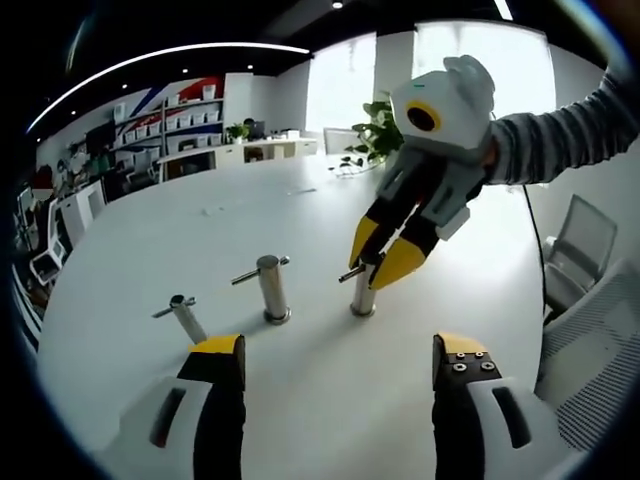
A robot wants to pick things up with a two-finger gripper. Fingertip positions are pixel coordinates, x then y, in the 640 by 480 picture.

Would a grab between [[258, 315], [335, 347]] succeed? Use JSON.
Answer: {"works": false, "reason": "misses"}

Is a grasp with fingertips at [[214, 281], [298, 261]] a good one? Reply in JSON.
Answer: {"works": false, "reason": "misses"}

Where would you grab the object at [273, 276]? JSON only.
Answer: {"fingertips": [[217, 305], [310, 280]]}

